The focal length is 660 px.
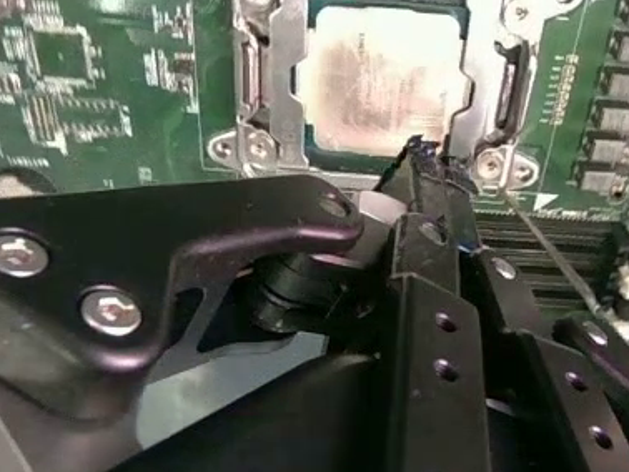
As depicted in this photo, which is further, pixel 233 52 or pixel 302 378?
pixel 233 52

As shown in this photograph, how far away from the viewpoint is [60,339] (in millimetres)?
67

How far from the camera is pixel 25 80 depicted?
0.20m

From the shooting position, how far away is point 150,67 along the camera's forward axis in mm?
194

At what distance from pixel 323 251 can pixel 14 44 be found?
0.442 feet

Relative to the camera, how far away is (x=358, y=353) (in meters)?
0.09

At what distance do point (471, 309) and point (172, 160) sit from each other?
0.14 meters

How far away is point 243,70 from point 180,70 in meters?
0.02

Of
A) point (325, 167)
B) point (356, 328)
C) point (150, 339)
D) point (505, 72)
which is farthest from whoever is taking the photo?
point (325, 167)

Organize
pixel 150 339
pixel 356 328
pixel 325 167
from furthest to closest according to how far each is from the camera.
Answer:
pixel 325 167 → pixel 356 328 → pixel 150 339

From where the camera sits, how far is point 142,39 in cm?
18.9

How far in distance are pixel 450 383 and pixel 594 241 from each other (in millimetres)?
153

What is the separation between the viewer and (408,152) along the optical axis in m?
0.15

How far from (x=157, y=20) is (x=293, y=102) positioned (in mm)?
43

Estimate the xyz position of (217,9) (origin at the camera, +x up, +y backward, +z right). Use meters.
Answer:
(0.062, -0.182, -0.026)

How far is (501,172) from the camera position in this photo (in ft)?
0.65

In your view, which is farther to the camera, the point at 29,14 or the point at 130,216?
the point at 29,14

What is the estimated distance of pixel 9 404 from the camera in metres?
0.07

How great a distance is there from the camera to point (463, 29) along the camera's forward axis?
17.2cm

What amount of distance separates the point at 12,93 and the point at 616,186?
7.35 inches

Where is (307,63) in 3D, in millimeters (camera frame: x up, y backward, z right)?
(47, -180, -2)

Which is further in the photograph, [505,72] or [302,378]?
[505,72]

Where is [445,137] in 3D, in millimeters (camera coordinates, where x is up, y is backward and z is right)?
(29, -189, 38)
